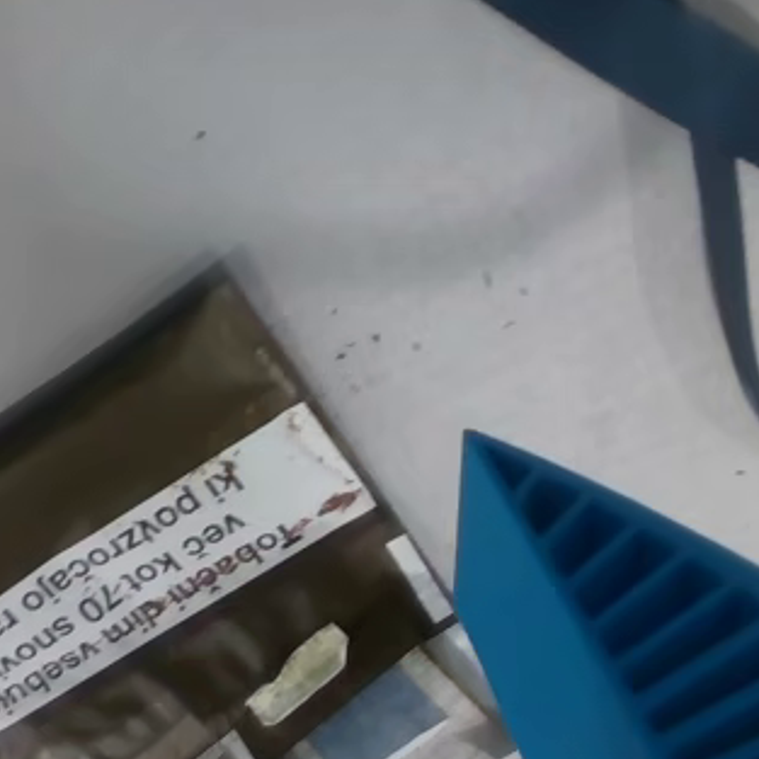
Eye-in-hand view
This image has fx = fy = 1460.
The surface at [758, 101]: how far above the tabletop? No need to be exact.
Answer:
2 centimetres
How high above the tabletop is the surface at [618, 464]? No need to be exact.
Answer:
0 centimetres
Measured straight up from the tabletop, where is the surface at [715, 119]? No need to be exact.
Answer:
2 centimetres
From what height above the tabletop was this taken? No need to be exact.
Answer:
33 centimetres
